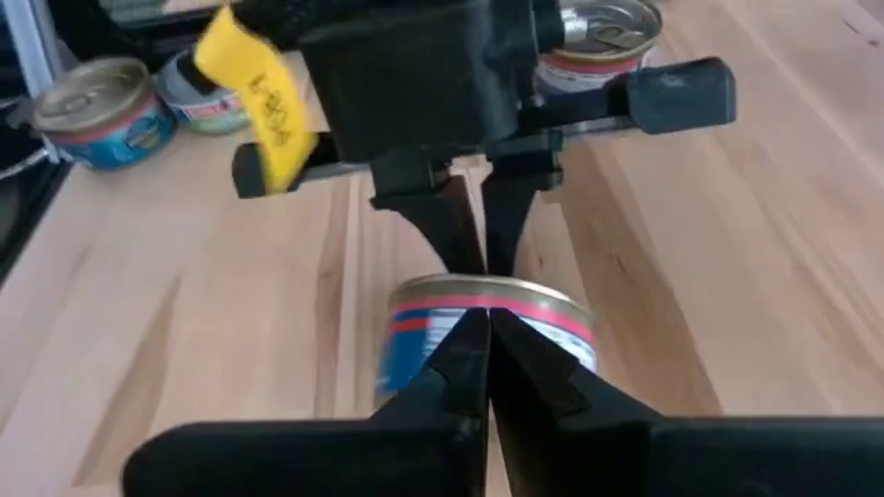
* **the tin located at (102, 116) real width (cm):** 8
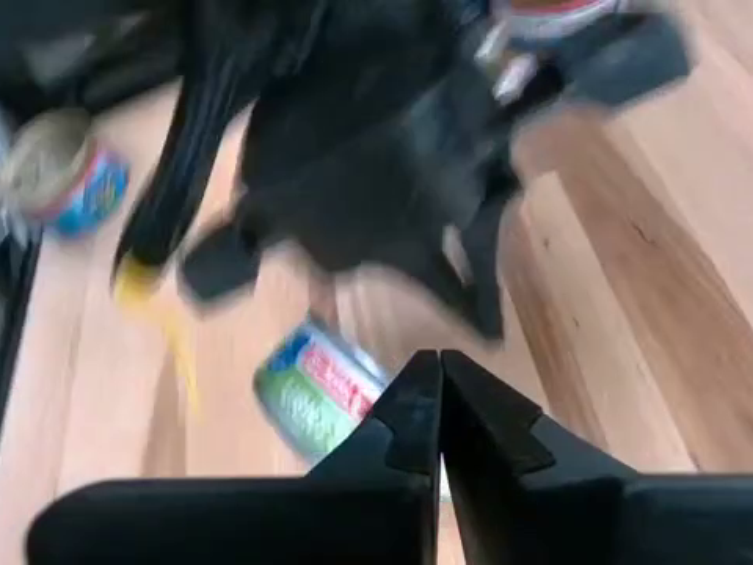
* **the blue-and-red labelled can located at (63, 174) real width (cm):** 9
